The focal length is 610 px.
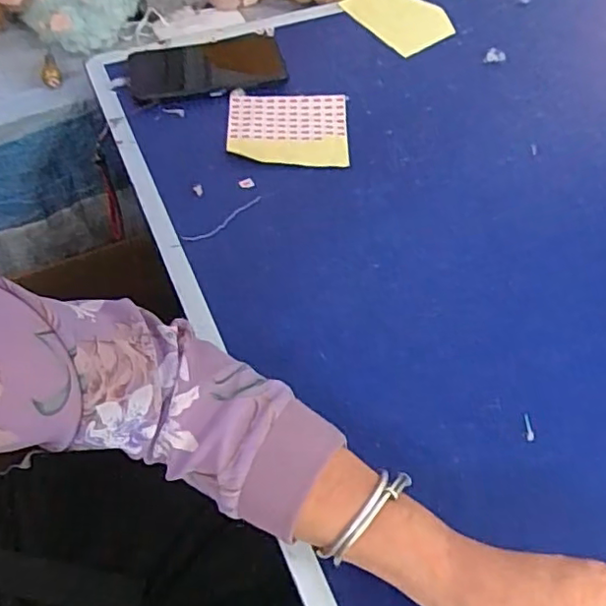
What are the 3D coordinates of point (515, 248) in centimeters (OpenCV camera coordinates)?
(18.6, -4.8, 54.9)

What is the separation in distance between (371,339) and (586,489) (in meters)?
0.183

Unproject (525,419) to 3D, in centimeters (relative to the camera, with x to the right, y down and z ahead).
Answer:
(16.4, 8.6, 46.3)

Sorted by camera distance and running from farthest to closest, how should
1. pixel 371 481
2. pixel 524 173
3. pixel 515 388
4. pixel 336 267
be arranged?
1. pixel 524 173
2. pixel 336 267
3. pixel 515 388
4. pixel 371 481

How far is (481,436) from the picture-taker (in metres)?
0.456

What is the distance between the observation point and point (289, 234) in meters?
0.543

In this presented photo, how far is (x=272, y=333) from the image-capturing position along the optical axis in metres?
0.492

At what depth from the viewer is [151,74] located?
0.629 m

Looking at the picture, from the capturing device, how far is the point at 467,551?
1.132ft

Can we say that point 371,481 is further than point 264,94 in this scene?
No

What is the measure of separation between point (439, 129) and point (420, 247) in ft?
0.483

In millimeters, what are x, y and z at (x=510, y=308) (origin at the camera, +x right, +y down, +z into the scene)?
(171, 4, 517)

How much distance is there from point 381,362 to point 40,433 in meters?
0.262

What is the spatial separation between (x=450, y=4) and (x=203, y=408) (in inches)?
23.66

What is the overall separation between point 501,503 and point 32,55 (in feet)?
2.101

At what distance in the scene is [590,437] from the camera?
0.461 meters

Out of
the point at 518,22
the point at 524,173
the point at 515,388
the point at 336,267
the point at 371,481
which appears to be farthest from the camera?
the point at 518,22

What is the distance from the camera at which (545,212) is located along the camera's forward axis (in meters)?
0.576

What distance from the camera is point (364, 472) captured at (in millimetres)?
377

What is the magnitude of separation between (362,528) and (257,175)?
0.341 metres

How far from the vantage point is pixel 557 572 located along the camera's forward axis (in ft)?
1.081

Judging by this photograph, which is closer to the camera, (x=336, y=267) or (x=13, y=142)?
(x=336, y=267)
